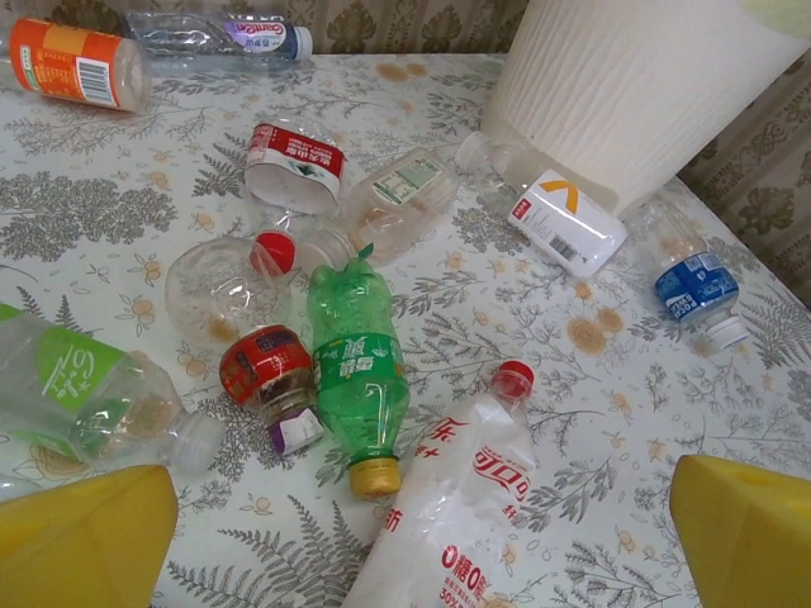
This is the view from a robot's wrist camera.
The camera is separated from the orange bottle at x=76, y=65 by 392 mm.
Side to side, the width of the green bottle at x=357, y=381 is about 56 mm.
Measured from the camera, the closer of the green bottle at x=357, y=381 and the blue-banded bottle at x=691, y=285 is the green bottle.
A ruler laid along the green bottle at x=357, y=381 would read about 154 mm.
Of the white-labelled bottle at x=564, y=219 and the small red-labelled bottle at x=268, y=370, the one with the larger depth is the white-labelled bottle.
